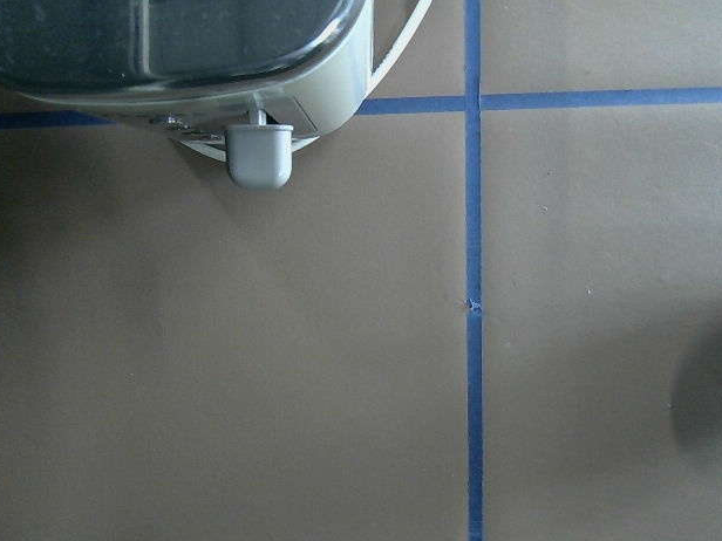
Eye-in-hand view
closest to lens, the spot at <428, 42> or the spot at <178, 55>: spot at <178, 55>
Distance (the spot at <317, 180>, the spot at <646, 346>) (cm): 25.0
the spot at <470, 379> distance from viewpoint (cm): 37.6
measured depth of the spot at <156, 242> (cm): 36.7
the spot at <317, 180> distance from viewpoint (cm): 36.1
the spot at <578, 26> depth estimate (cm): 34.7
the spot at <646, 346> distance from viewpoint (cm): 37.1
